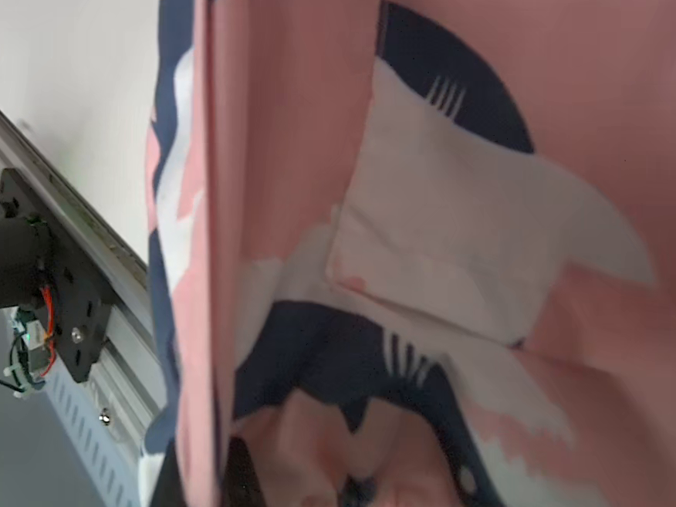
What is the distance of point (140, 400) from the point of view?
0.963ft

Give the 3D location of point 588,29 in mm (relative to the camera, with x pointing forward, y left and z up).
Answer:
(143, -60, 53)

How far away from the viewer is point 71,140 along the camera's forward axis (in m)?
0.332

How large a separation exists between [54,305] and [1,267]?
43 millimetres

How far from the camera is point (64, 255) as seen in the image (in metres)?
0.319

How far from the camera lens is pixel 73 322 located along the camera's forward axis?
1.041ft

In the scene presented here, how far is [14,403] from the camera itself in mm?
399

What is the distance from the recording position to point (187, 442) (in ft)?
0.249

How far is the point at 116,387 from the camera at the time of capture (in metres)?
0.308

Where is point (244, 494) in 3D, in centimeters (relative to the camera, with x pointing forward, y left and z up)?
(8.1, 1.5, -3.3)

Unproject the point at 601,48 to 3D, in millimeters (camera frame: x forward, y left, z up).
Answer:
(143, -62, 48)

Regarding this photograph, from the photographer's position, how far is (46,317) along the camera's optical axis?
1.102 feet

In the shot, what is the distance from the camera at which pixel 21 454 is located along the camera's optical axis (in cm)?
39.3
